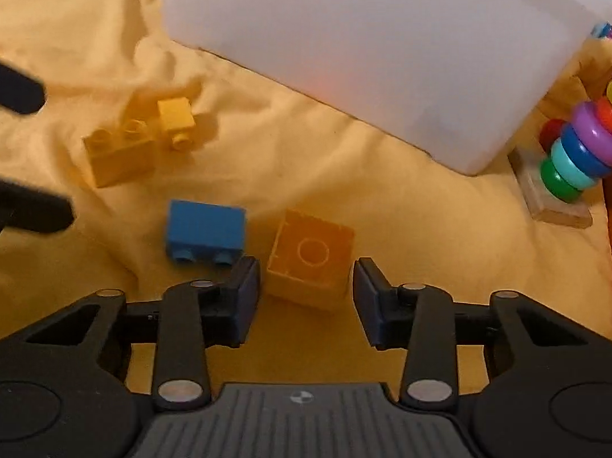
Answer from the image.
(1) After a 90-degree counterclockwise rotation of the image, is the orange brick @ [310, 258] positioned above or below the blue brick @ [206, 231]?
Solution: above
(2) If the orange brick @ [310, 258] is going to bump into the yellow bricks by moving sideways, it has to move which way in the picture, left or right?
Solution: left
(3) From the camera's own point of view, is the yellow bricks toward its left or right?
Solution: left
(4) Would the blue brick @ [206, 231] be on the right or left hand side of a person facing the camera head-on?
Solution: right
